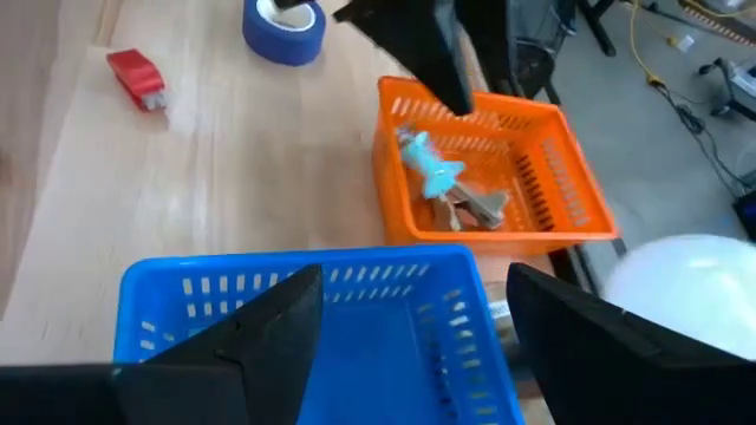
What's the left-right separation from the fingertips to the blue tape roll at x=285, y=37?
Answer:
left: 8.4 centimetres
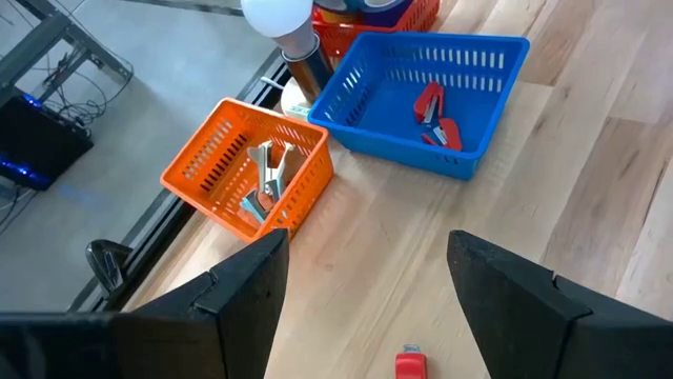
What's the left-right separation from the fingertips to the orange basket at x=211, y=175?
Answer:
left: 15.2 centimetres
